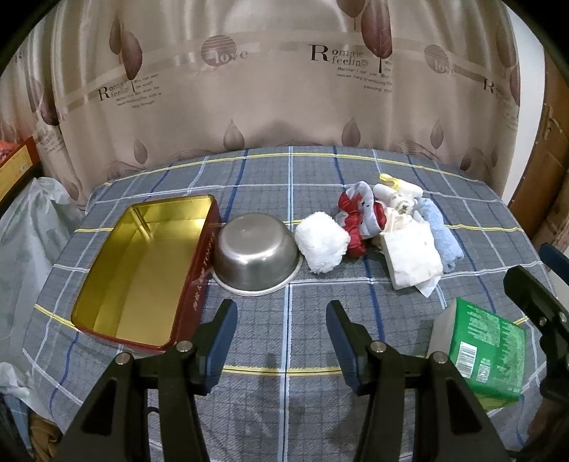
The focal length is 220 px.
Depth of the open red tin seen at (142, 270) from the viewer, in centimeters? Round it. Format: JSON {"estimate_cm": 28}
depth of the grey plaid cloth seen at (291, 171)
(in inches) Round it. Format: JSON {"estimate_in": 18}
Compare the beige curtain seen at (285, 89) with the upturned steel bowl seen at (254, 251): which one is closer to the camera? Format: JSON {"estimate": "upturned steel bowl"}
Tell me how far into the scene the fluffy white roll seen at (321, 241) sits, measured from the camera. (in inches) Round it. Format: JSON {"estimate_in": 10}
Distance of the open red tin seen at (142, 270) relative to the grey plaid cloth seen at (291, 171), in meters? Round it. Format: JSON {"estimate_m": 0.35}
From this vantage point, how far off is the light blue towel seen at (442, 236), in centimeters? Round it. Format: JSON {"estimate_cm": 24}
